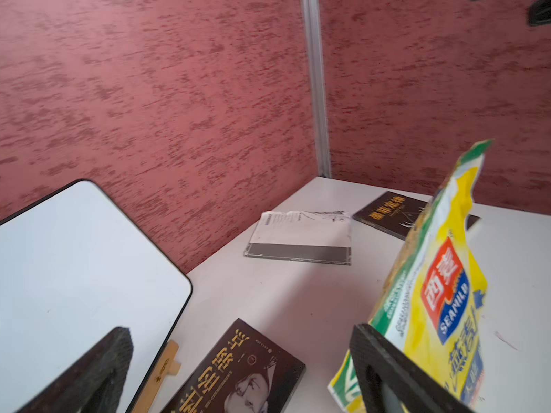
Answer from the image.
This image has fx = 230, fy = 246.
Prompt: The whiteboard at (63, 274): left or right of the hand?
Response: left

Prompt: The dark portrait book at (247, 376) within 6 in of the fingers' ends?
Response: no

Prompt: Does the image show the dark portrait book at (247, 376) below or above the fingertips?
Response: below

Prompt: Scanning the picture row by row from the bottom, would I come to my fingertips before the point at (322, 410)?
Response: no

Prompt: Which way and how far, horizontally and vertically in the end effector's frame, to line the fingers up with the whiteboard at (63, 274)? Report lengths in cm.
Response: left 26.2 cm; down 15.2 cm

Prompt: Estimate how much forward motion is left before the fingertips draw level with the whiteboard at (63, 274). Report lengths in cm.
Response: 19.9 cm

